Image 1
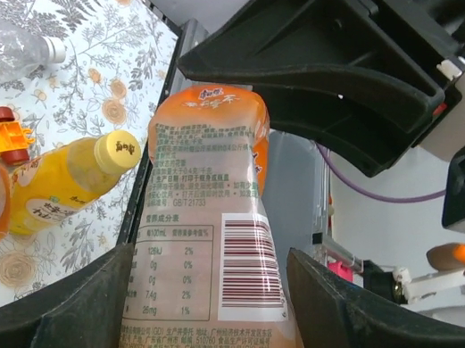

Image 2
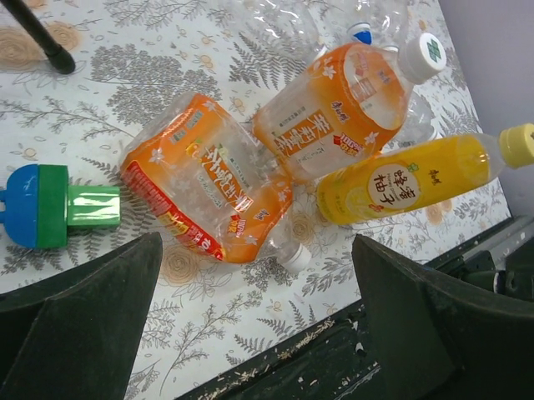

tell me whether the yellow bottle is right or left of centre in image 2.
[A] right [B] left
A
